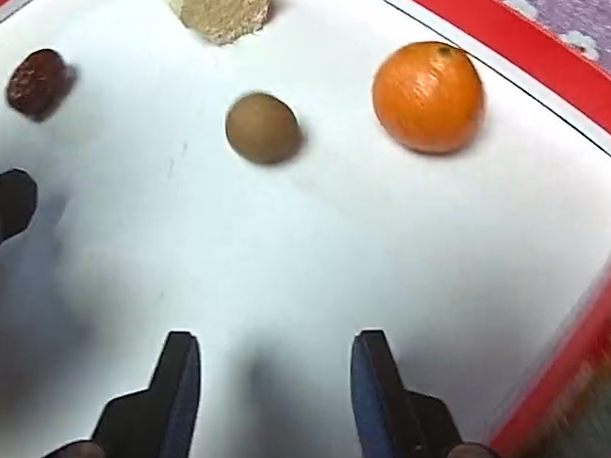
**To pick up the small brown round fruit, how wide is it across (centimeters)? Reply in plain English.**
To grasp the small brown round fruit, the gripper must open about 2.5 cm.

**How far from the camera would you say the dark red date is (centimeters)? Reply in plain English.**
Judging by eye, the dark red date is 19.3 cm from the camera.

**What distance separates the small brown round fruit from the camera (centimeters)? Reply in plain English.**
The camera's distance to the small brown round fruit comes out to 17.1 cm.

